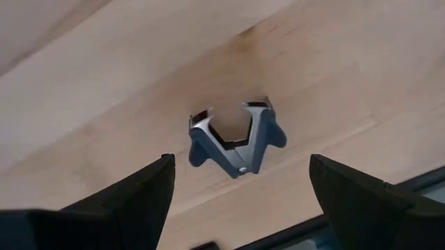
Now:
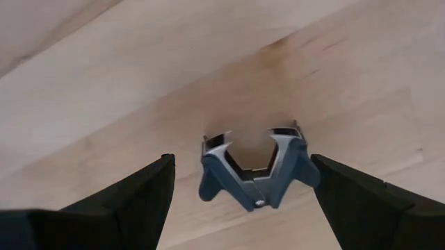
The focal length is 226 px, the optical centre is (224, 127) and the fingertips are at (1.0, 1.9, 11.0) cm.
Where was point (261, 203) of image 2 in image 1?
[243, 170]
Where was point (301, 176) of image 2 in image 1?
[273, 140]
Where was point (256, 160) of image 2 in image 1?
[235, 132]
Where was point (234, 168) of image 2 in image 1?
[218, 139]
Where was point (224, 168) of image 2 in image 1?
[209, 140]
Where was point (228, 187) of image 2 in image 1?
[214, 157]
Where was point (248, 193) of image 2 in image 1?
[232, 161]
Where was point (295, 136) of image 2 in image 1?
[265, 107]
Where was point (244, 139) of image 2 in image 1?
[224, 114]
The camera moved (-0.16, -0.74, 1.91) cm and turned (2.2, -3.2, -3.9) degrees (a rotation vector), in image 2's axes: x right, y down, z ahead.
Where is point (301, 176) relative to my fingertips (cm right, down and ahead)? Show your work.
Match in image 1: (273, 140)
Lens distortion: small
With the camera's turn undone = (273, 140) rotated by (-2.2, 3.2, 3.9) degrees = (285, 153)
Parallax in y = 153 − 176 = -23 px
Pixels from centre = 153 − 127 = 26 px
Depth = (focal length × move down − pixels from centre × move ahead) / parallax = (226 × (-0.74) − 26 × 1.91) / (-23) = (-167.24 − 49.66) / (-23) = -216.9 / (-23) = 9.4 cm
Right of the camera = (x − centre x) × depth / focal length = (301 − 224) × 9.4 / 226 = 3.2 cm
Down from the camera = (y − centre y) × depth / focal length = (176 − 127) × 9.4 / 226 = 2.0 cm
Offset = (right, down, depth) − fingertips = (3.2, 2.0, 9.4) − (1.0, 1.9, 11.0) = (2.2, 0.1, -1.6) cm
Between the fingers? maybe
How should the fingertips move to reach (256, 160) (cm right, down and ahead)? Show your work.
Match in image 1: (235, 132)
Lens distortion: small
With the camera's turn undone = (235, 132) rotated by (-2.2, 3.2, 3.9) degrees = (247, 142)
Parallax in y = 142 − 160 = -18 px
Pixels from centre = 142 − 127 = 15 px
Depth = (focal length × move down − pixels from centre × move ahead) / parallax = (226 × (-0.74) − 15 × 1.91) / (-18) = (-167.24 − 28.65) / (-18) = -195.89 / (-18) = 10.9 cm
Right of the camera = (x − centre x) × depth / focal length = (256 − 224) × 10.9 / 226 = 1.5 cm
Down from the camera = (y − centre y) × depth / focal length = (160 − 127) × 10.9 / 226 = 1.6 cm
Offset = (right, down, depth) − fingertips = (1.5, 1.6, 10.9) − (1.0, 1.9, 11.0) = (0.5, -0.3, -0.1) cm
Between the fingers? yes
